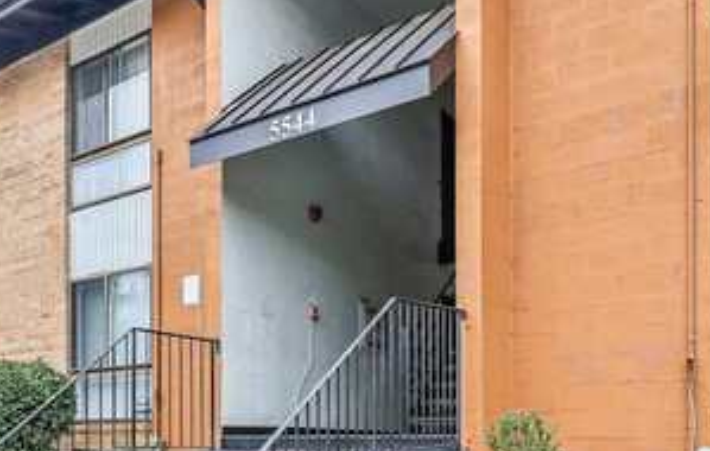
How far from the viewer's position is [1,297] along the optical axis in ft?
39.2

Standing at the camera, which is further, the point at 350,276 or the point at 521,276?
the point at 350,276

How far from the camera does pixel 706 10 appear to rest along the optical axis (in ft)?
23.1

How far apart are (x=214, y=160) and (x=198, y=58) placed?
2.29m

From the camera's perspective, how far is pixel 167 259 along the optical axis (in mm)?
9748

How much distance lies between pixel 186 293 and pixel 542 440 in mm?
4538

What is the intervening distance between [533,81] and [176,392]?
4.59 metres

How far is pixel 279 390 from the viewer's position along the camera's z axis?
363 inches

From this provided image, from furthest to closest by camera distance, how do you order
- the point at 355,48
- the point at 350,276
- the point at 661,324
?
the point at 350,276 > the point at 355,48 > the point at 661,324

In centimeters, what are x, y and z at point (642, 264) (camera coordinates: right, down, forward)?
(210, 31, 697)

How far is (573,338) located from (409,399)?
161 centimetres

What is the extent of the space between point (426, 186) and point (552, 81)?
4363 millimetres

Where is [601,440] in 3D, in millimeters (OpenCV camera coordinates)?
(1857, 1641, 6940)

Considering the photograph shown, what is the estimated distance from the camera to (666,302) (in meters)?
6.81

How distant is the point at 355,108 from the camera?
7.35 metres

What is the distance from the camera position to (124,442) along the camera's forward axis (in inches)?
390

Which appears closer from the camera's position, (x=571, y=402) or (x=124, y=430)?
(x=571, y=402)

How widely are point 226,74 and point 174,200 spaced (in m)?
1.71

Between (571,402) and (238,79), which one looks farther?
(238,79)

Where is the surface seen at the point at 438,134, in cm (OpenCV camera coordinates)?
(106, -117, 1227)

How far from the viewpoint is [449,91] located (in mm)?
11841

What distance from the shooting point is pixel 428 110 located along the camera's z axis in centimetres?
1219

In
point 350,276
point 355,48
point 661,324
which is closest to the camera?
point 661,324
